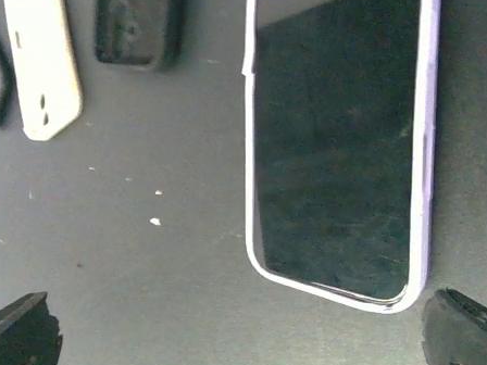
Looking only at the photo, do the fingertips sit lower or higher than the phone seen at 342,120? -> lower
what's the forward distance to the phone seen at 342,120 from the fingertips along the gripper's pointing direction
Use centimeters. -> about 7.8 cm
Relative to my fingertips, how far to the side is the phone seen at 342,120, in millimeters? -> right by 38 mm
